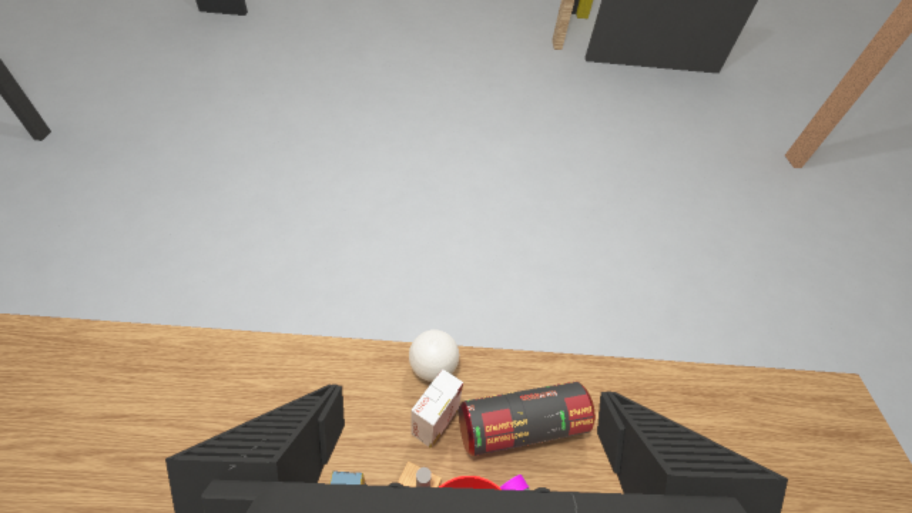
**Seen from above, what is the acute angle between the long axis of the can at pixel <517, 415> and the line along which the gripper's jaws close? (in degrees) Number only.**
14

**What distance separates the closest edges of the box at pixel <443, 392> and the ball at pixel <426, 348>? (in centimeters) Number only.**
0.8

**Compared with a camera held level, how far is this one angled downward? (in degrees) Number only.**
49

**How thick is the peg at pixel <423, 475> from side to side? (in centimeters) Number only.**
1.4

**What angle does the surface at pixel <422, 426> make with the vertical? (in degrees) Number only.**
1

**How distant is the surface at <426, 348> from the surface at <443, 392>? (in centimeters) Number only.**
5.8

